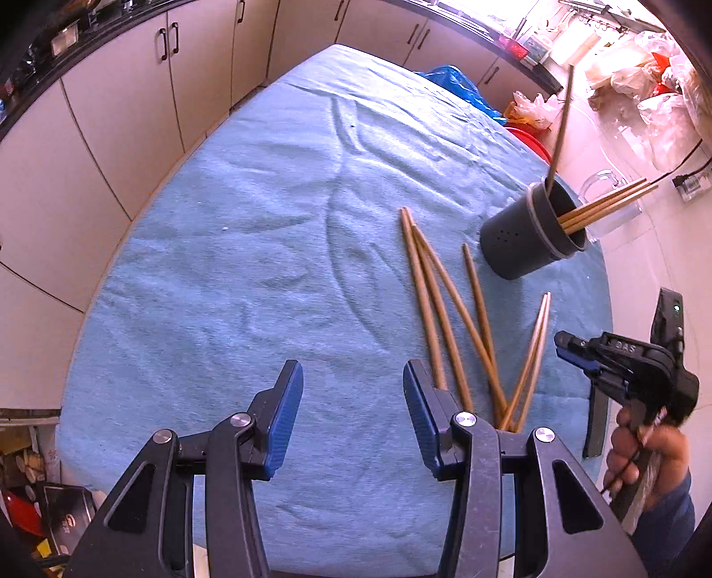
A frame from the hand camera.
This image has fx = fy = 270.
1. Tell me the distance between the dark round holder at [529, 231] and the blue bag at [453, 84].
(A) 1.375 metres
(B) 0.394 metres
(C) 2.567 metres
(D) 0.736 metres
(D)
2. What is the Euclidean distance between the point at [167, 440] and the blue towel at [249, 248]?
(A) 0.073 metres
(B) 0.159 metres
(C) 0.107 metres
(B)
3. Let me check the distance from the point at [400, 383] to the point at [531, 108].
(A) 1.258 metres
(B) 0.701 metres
(A)
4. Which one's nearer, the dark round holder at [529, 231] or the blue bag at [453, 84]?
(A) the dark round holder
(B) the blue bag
(A)
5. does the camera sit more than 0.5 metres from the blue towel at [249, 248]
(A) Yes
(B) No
(B)
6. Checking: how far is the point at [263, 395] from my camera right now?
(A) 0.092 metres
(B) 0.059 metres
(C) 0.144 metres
(A)
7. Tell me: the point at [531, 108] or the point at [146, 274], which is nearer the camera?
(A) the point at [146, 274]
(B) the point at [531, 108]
(A)
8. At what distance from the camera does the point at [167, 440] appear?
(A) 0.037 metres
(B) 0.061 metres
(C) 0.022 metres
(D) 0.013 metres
(B)
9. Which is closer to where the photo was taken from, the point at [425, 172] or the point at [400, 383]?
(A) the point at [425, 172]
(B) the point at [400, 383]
(B)
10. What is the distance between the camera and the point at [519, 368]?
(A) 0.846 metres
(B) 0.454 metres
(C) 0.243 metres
(C)
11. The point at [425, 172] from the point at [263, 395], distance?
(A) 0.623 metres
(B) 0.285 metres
(B)
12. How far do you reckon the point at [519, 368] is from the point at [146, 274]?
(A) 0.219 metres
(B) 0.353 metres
(B)
